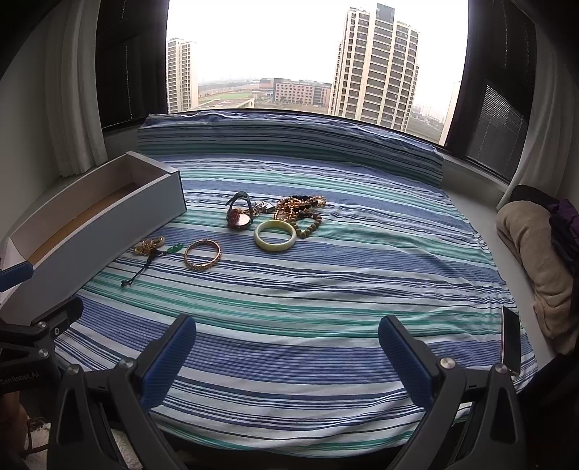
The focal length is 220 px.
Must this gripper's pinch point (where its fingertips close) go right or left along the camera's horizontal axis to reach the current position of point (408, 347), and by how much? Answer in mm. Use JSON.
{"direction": "right", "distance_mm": 50}

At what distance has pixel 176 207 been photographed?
419mm

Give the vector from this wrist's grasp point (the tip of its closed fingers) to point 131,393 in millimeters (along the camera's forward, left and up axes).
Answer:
(-83, 51, -9)

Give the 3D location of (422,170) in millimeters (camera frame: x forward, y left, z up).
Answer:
(661, -491, 290)

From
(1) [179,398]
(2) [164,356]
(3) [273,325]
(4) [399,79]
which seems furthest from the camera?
(4) [399,79]

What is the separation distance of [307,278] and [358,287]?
0.266 ft

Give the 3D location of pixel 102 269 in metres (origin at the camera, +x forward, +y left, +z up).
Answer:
(0.312, 0.347, -0.038)

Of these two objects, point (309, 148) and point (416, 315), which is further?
point (309, 148)

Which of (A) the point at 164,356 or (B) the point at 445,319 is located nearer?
(A) the point at 164,356

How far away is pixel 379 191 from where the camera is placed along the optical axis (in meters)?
0.574

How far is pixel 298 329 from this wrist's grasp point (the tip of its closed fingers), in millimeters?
169

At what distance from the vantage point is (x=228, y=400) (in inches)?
8.11

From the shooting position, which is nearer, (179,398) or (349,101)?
(179,398)

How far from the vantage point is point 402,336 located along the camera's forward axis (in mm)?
84

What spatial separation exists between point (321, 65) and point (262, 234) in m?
0.713

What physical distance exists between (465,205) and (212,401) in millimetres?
927

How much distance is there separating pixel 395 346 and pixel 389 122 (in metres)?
0.929

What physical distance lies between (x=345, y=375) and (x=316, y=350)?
2.01 inches

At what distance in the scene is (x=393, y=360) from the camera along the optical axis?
0.088 m

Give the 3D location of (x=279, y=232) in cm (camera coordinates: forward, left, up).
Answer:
(41.8, 1.3, 3.3)

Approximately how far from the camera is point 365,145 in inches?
25.61

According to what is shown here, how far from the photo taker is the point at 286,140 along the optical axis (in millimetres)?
669

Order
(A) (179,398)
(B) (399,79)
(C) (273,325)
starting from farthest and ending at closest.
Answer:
(B) (399,79), (C) (273,325), (A) (179,398)

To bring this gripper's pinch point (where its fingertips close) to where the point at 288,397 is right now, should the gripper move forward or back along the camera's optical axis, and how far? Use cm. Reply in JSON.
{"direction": "forward", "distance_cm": 8.5}

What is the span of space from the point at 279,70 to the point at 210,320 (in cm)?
85.6

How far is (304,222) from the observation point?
445 millimetres

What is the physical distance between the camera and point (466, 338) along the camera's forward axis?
0.262 meters
